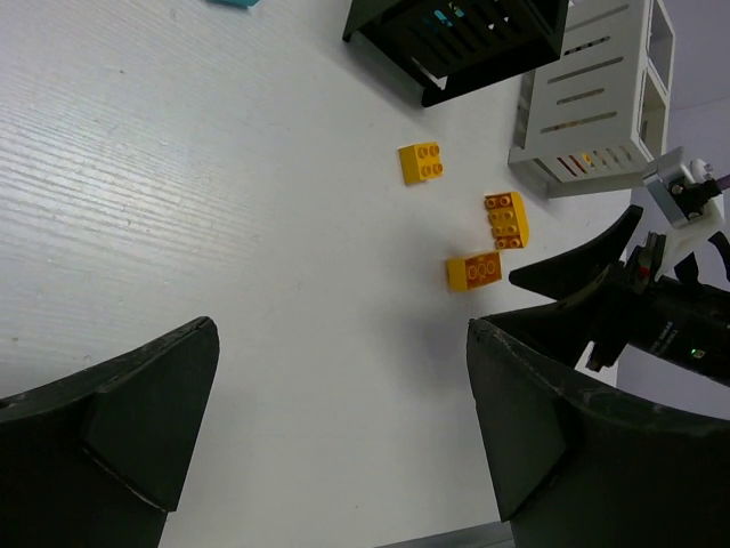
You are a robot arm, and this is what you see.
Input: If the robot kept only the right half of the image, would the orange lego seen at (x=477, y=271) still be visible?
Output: Yes.
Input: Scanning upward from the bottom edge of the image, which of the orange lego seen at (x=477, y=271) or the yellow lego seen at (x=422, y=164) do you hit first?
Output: The orange lego.
